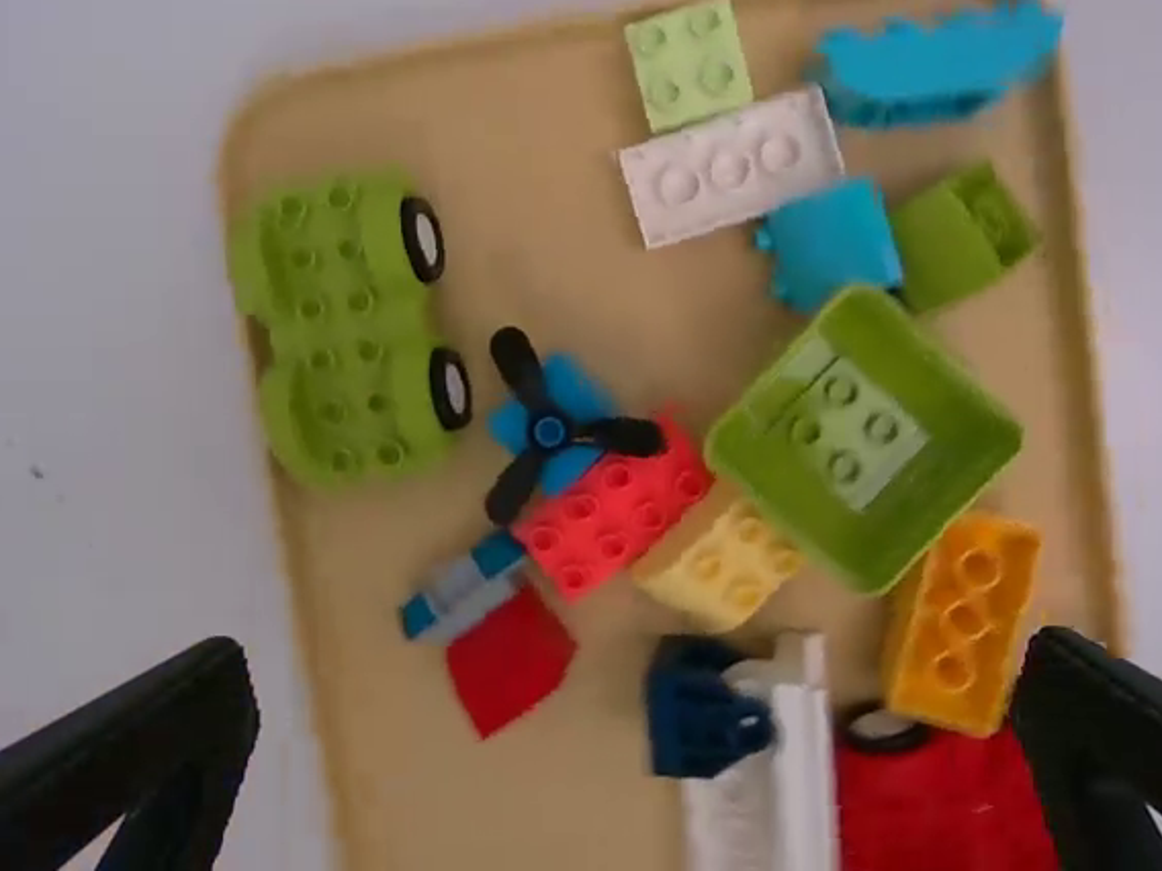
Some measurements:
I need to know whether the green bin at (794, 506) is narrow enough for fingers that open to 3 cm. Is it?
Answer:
Nope.
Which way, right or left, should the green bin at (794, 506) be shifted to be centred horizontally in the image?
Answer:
Left.
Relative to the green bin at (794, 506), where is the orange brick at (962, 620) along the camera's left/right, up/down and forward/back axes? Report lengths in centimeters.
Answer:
5.5 cm right; 3.7 cm down; 1.4 cm forward.
